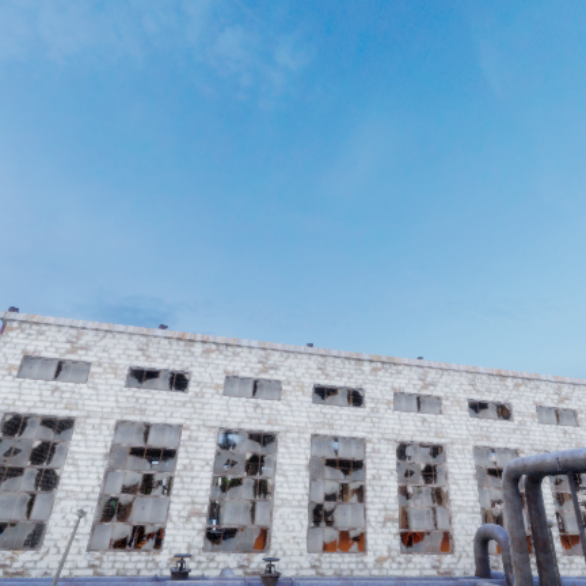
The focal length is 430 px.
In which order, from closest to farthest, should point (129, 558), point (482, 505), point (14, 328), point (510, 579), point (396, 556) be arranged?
1. point (510, 579)
2. point (129, 558)
3. point (396, 556)
4. point (14, 328)
5. point (482, 505)

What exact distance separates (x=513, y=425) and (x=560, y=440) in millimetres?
3097

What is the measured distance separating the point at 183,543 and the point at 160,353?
8447mm

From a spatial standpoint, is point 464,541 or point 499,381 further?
point 499,381

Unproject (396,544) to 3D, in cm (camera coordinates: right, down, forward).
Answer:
(493, 1196, 1986)

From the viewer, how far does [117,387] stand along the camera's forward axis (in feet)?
67.8

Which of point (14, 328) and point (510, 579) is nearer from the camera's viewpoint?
point (510, 579)

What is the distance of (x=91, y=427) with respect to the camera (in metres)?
19.7

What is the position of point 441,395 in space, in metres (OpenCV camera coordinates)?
(8.38, 5.90, 23.64)

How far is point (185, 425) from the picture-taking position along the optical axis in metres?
20.5

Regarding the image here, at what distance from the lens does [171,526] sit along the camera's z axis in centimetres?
1858

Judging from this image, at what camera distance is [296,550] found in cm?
1902

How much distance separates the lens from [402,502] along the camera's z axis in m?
37.4

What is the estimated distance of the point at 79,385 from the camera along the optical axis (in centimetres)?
2040

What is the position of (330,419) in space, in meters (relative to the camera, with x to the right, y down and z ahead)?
(1.97, 6.60, 21.85)

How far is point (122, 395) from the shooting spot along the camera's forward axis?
67.4 ft

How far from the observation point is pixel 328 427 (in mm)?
21663

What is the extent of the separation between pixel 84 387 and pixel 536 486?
19.2 m

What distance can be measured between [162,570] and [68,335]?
11168mm

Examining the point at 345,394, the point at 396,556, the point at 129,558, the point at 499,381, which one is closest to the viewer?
the point at 129,558

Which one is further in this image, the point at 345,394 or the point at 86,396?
the point at 345,394

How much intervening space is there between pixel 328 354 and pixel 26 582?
48.7 feet

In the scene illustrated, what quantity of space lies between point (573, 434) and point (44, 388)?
92.0ft
